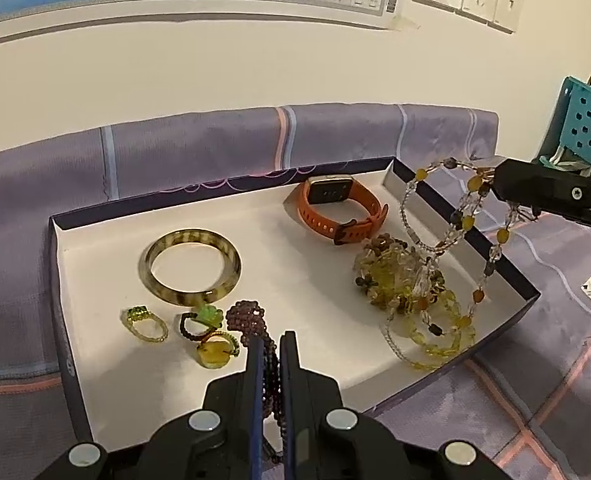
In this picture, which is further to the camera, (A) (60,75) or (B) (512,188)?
(A) (60,75)

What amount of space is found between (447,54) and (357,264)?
0.363 m

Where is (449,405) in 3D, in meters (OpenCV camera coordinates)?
(0.093, 0.097, 0.199)

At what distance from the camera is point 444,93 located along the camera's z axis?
486 mm

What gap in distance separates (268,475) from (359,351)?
93 mm

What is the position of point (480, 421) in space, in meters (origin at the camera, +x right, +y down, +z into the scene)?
(0.114, 0.107, 0.193)

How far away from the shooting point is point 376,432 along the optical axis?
7.4 cm

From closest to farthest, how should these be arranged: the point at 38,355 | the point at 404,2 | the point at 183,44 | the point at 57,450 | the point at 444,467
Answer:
1. the point at 444,467
2. the point at 57,450
3. the point at 38,355
4. the point at 183,44
5. the point at 404,2

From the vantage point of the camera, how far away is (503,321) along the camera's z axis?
25.5 cm

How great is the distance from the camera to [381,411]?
7.09 inches

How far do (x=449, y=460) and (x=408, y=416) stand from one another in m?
0.142

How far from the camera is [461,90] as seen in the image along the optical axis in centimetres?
50.1

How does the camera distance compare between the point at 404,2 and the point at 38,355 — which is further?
the point at 404,2

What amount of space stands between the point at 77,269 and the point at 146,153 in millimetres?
125

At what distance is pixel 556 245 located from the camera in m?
0.353

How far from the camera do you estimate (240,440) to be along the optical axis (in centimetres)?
7.4

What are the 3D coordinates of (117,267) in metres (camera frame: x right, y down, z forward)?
(-0.116, 0.018, 0.230)

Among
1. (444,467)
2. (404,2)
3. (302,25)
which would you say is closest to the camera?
(444,467)

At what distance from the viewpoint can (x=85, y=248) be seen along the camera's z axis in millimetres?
234

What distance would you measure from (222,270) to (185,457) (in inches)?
7.22

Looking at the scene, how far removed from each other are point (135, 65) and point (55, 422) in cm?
26.7

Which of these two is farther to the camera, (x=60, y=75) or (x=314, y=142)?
(x=314, y=142)

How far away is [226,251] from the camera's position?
0.834ft
